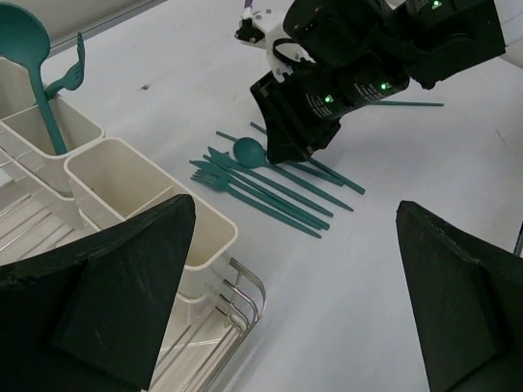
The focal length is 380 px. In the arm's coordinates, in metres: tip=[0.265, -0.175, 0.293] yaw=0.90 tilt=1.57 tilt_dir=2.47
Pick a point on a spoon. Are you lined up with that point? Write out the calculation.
Spoon: at (24, 39)
Where the gripper would land if lowered straight down: (258, 363)
Offset right in the image: about -0.194 m
Offset up in the image: about 0.158 m
Image right, in the arm's axes = (cos(yaw), sin(yaw)) = (cos(0.90), sin(0.90)) = (0.622, 0.783)
Image up, in the arm's axes = (-sin(yaw), cos(yaw)) = (-0.783, 0.622)
Move = offset right * image right + offset up * image up = -0.194 * (0.622, 0.783) + 0.158 * (-0.783, 0.622) = (-0.244, -0.054) m
Target = tip + move = (0.265, -0.175) + (-0.244, -0.054) = (0.021, -0.229) m
Distance to move = sqrt((-0.244)^2 + (-0.054)^2) = 0.250 m
Lined up (within 0.02 m)? 0.250 >= 0.02, so no
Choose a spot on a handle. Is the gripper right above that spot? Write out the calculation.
Handle: at (280, 170)
Where the gripper would land if lowered straight down: (258, 363)
Offset right in the image: about 0.007 m
Offset up in the image: about 0.229 m
Image right, in the arm's axes = (cos(yaw), sin(yaw)) = (cos(0.90), sin(0.90)) = (0.622, 0.783)
Image up, in the arm's axes = (-sin(yaw), cos(yaw)) = (-0.783, 0.622)
Move = offset right * image right + offset up * image up = 0.007 * (0.622, 0.783) + 0.229 * (-0.783, 0.622) = (-0.175, 0.148) m
Target = tip + move = (0.265, -0.175) + (-0.175, 0.148) = (0.090, -0.027) m
Distance to move = sqrt((-0.175)^2 + 0.148^2) = 0.229 m
Lined up (within 0.02 m)? 0.229 >= 0.02, so no
